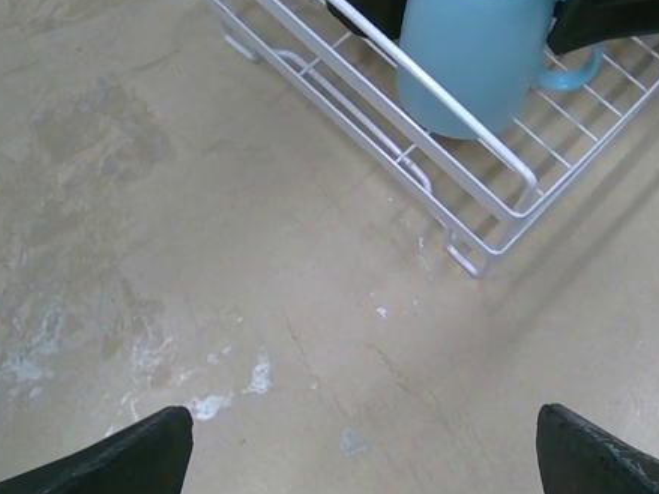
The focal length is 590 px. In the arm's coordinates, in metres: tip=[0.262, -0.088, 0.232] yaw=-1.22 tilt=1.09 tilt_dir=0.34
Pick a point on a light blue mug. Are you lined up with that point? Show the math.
Light blue mug: at (479, 12)
Spot straight below the gripper: (369, 454)
Offset right in the picture: about 0.051 m
Offset up in the picture: about 0.198 m
Picture right, in the arm's axes = (cos(yaw), sin(yaw)) = (cos(-1.22), sin(-1.22)) = (0.344, -0.939)
Picture up, in the arm's axes = (-sin(yaw), cos(yaw)) = (0.939, 0.344)
Move = offset right * picture right + offset up * picture up = 0.051 * (0.344, -0.939) + 0.198 * (0.939, 0.344) = (0.203, 0.020) m
Goal = tip + move = (0.262, -0.088) + (0.203, 0.020) = (0.465, -0.068) m
Length of the move = sqrt(0.203^2 + 0.020^2) = 0.204 m
Lined up (within 0.02 m)? 0.204 >= 0.02, so no
